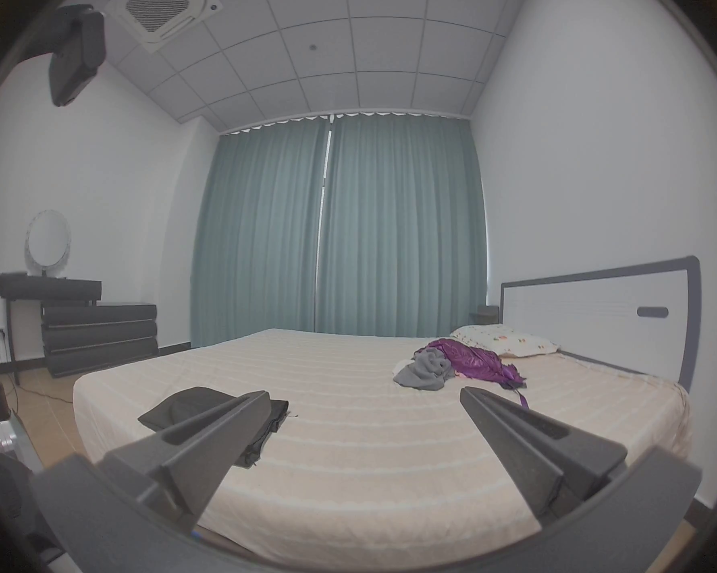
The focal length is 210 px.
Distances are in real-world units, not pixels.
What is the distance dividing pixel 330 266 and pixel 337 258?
0.102 meters

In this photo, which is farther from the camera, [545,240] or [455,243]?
[455,243]

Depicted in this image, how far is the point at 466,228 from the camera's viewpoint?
1901 mm

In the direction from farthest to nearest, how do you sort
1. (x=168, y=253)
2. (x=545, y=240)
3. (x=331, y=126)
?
(x=331, y=126), (x=168, y=253), (x=545, y=240)

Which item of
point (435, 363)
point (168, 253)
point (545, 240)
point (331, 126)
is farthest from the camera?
point (331, 126)

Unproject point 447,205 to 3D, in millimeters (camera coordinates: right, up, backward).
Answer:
(893, 819, -1928)

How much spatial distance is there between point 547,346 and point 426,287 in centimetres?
115.6

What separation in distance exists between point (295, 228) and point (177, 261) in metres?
1.459

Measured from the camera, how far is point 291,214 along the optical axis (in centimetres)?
207.0

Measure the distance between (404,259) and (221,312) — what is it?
2.053 metres

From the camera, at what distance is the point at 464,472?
10.33 inches

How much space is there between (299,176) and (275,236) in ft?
2.345

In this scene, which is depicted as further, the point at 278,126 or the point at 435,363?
the point at 278,126

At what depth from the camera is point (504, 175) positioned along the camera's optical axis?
57.61 inches

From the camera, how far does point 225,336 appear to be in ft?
6.772

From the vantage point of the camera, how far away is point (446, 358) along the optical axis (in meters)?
0.757

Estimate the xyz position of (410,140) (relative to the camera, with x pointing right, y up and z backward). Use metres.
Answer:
(0.577, 1.616, -2.002)

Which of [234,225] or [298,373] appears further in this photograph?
[234,225]

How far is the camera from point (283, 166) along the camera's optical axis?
2.123 metres

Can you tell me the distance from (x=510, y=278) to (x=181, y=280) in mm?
3348

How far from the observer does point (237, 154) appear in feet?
7.243

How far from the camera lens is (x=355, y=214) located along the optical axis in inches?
79.00

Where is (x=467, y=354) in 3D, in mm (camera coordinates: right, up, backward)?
(441, -272, -762)
